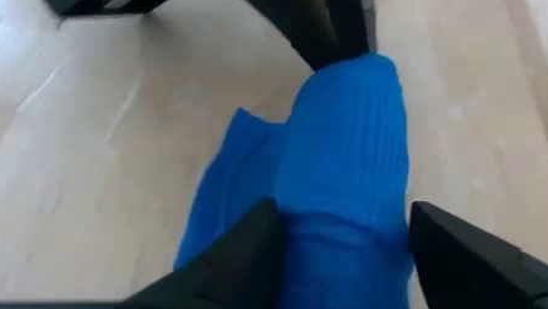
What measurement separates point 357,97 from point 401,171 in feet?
0.09

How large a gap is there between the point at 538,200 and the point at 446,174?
3.7 centimetres

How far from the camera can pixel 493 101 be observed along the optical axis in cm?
16.7

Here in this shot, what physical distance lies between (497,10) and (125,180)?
19.7 cm

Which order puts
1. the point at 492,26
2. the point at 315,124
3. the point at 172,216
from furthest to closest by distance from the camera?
1. the point at 492,26
2. the point at 172,216
3. the point at 315,124

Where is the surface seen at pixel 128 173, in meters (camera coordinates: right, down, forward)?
(-0.052, 0.007, 0.147)

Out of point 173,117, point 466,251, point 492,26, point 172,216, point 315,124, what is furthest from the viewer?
point 492,26

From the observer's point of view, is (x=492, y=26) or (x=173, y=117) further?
(x=492, y=26)

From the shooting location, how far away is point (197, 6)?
0.19m

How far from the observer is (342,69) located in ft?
0.41

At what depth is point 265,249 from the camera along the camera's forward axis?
8.1cm

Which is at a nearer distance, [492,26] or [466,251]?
[466,251]

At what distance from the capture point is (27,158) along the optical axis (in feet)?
0.49

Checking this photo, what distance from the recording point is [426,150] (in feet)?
0.50

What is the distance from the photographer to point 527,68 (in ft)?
0.58

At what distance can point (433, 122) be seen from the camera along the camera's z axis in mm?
161

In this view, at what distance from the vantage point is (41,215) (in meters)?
0.14

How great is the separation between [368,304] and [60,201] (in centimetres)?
10.9

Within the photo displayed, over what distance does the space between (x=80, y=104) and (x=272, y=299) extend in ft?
0.38

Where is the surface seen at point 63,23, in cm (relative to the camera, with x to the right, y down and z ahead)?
(-9.3, -5.8, 18.3)

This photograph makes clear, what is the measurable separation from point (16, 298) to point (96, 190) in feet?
0.13

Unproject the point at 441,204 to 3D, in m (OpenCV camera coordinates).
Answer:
(0.063, 0.018, 0.142)

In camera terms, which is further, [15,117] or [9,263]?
[15,117]
